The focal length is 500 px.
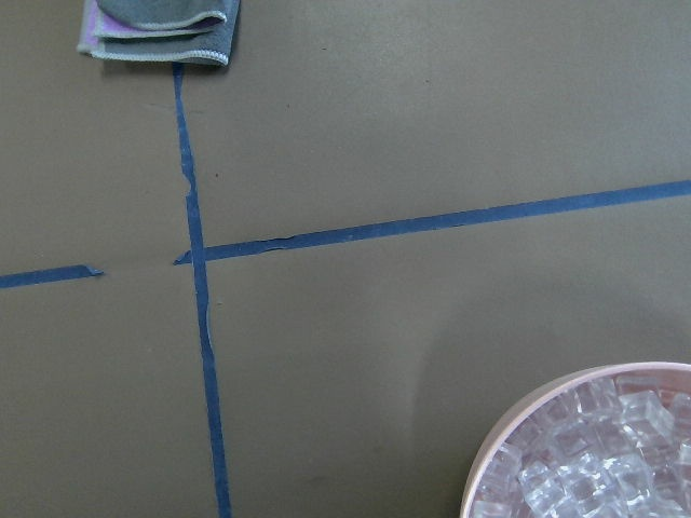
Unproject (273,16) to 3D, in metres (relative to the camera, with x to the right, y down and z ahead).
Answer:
(-0.055, -0.182, 0.378)

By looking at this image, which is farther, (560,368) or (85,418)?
(85,418)

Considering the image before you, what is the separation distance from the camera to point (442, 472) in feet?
1.152

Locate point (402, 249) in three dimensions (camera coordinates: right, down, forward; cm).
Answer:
(4.0, -0.5, 36.1)

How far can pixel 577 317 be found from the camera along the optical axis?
35.0 cm

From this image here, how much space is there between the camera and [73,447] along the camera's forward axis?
0.373 meters

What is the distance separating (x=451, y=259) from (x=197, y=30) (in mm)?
250

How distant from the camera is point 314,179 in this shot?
0.369m

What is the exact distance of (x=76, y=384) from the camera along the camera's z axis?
375 millimetres

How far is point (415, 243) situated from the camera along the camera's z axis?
0.361 meters

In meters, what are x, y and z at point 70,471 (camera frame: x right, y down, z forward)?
(-0.206, 0.160, 0.372)

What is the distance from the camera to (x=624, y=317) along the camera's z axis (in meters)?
0.347

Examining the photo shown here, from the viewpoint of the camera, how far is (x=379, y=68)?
0.369 metres

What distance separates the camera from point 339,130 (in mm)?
369

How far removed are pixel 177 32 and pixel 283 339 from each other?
0.239 meters

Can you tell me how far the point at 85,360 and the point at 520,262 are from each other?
0.329 m

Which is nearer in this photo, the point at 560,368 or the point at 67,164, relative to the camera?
the point at 560,368

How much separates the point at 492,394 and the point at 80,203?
33.7 cm

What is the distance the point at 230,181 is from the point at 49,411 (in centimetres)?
22.1

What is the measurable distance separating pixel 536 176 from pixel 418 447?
0.210m

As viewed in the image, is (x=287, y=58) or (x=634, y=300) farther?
(x=287, y=58)
